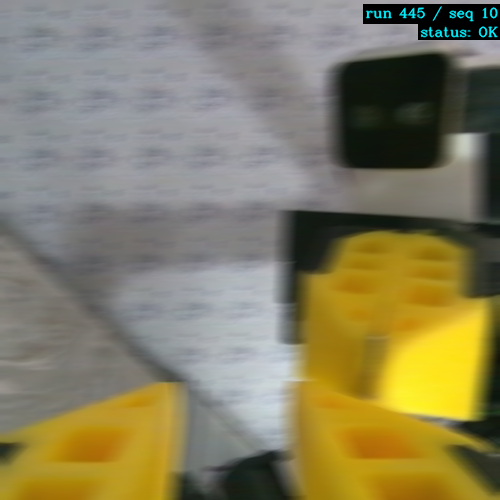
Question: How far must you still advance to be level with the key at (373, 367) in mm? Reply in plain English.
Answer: The fingertips would draw even with the key at (373, 367) after a forward move of 6 millimeters.

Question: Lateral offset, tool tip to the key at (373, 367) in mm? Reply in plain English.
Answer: For the fingers to line up with the key at (373, 367), the hand should shift 33 millimeters right.

